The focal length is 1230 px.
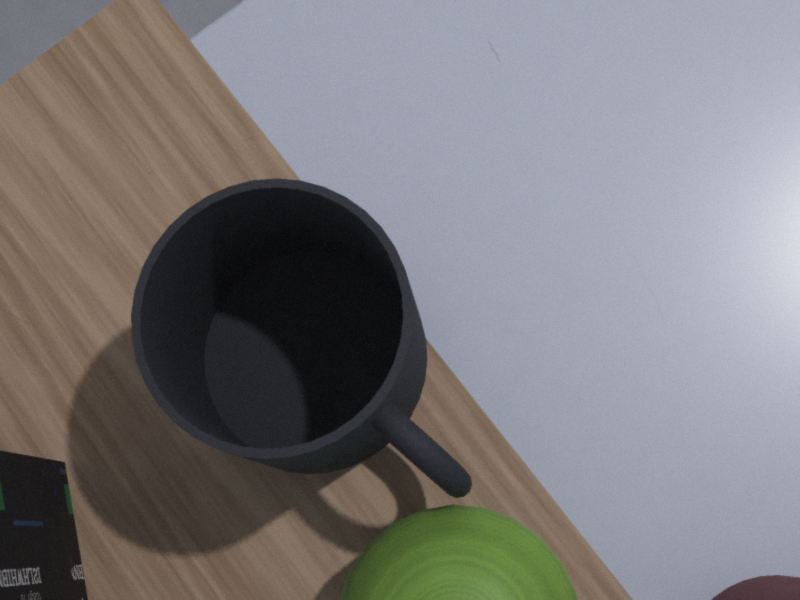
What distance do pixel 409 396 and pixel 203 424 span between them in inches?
2.90

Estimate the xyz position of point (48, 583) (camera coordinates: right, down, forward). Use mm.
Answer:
(-123, 99, 432)

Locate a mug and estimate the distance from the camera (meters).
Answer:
(286,332), 0.480 meters

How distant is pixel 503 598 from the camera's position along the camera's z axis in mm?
387

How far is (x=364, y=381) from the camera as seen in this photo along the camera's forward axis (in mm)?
474

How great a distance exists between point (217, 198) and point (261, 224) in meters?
0.041

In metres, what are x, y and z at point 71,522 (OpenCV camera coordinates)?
(-0.126, 0.085, 0.471)

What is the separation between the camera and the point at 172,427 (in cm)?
48.0

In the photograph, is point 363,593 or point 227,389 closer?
point 363,593

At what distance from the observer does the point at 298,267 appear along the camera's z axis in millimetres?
484

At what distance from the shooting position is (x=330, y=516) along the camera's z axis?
1.538 ft

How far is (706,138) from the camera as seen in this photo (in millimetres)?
487

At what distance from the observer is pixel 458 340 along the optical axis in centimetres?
47.9

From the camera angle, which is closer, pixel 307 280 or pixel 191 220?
pixel 191 220

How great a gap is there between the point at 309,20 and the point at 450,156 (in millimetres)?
83

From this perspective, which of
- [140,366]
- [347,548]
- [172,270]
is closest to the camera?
[140,366]

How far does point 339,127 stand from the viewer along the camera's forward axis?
49.9 cm

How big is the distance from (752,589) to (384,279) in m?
0.176
